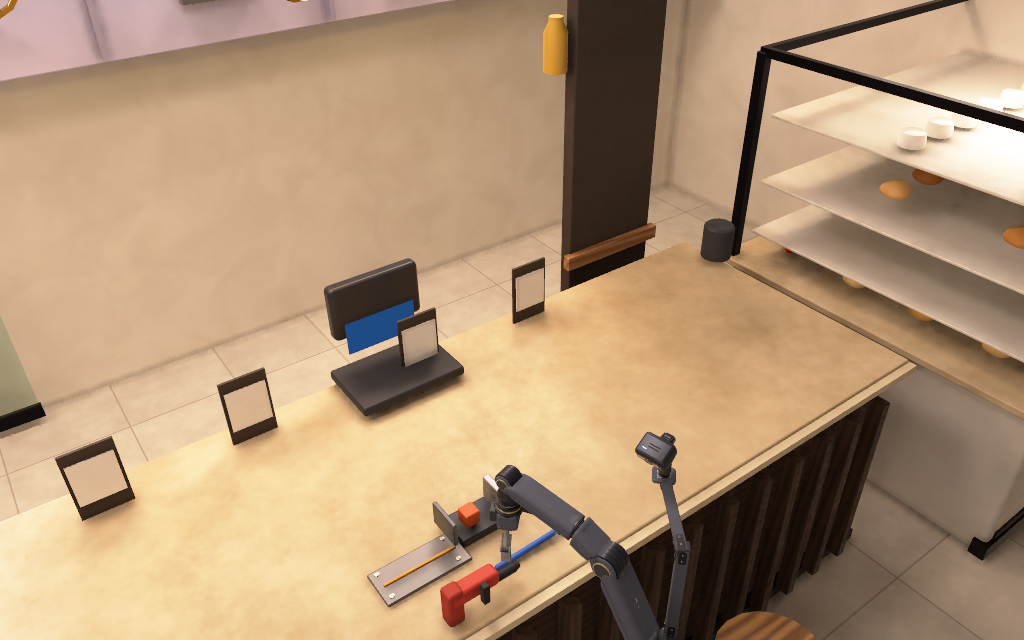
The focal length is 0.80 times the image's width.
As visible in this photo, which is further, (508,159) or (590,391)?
(508,159)

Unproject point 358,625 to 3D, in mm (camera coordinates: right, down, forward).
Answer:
(-415, 826, 2218)

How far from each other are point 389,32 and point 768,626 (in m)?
3.720

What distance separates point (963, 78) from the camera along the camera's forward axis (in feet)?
13.702

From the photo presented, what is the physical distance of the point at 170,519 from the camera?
2539 millimetres

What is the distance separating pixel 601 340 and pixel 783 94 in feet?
10.488

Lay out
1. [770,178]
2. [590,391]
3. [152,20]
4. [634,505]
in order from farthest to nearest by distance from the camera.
1. [770,178]
2. [152,20]
3. [590,391]
4. [634,505]

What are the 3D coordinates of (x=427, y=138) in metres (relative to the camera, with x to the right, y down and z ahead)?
(-0.539, -1.157, 5.232)

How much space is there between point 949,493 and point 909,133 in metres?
1.591

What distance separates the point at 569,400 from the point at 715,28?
3.958m

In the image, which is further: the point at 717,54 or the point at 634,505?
the point at 717,54

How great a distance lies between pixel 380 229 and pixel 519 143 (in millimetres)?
1167

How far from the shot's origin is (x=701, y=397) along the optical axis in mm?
2992

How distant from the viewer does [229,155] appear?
451.8 centimetres

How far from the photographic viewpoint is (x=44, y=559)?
2417 millimetres

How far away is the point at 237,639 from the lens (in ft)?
7.175

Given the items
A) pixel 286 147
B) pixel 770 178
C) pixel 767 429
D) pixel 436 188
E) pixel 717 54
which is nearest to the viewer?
pixel 767 429

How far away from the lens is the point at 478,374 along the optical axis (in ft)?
10.243

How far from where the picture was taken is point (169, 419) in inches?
175.33

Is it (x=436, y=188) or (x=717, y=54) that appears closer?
(x=436, y=188)

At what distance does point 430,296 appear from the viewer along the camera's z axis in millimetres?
5449

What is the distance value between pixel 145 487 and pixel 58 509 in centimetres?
25.7

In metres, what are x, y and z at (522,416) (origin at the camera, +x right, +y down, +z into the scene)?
(0.037, 0.343, 2.918)
